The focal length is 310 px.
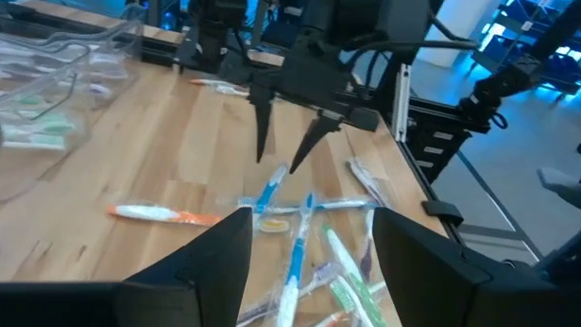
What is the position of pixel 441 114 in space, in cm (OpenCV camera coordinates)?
(33.8, -10.9, 68.3)

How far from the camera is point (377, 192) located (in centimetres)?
42.6

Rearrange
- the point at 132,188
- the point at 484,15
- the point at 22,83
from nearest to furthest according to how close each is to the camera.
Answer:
1. the point at 132,188
2. the point at 22,83
3. the point at 484,15

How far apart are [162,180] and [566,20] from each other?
2.548 ft

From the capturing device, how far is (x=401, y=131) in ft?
1.910

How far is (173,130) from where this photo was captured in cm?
42.8

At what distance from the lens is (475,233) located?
1811 millimetres

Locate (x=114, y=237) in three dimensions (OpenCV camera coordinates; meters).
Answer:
(-0.163, 0.069, 0.282)

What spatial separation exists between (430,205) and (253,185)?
10.00 inches

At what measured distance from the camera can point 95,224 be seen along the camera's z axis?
28.7 centimetres

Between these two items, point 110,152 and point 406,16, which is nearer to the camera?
point 406,16

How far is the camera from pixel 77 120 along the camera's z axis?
365 mm

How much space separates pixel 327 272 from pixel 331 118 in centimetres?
16.1

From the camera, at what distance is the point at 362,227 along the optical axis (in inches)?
14.77

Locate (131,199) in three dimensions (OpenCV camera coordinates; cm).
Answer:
(-16.7, 3.8, 32.0)

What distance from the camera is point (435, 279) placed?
0.231ft

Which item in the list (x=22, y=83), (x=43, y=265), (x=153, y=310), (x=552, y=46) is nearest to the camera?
(x=153, y=310)

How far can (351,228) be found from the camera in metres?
0.370

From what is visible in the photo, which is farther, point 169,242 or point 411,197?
point 411,197

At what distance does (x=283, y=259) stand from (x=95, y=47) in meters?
0.414

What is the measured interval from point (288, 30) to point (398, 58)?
181.2 cm

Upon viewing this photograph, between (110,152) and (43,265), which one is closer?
(43,265)

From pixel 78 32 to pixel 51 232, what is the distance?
17.99 inches
